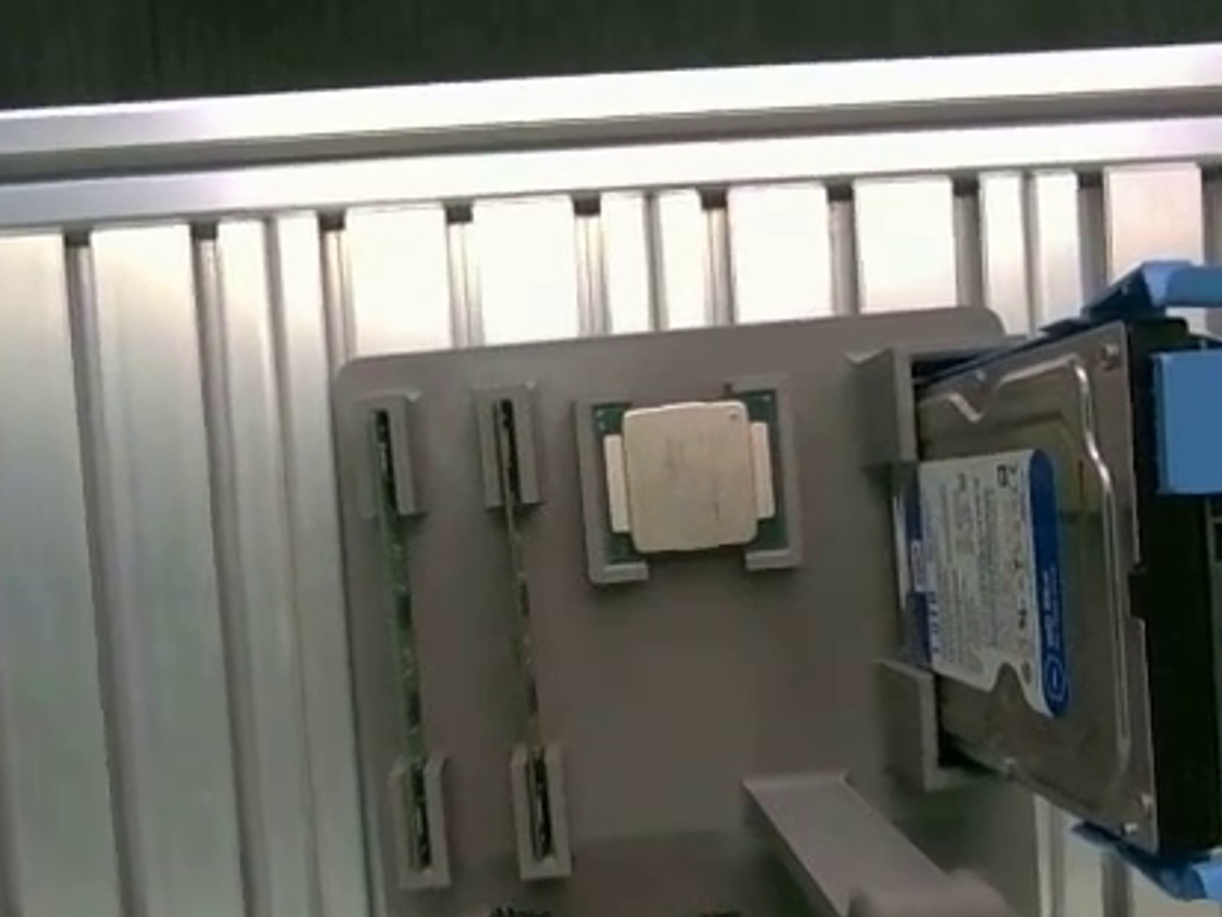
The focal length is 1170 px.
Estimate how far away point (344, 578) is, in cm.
36.8
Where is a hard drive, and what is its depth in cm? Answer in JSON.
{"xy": [1072, 501], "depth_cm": 23.6}
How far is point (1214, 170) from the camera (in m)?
0.369
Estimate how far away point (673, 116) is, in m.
0.362
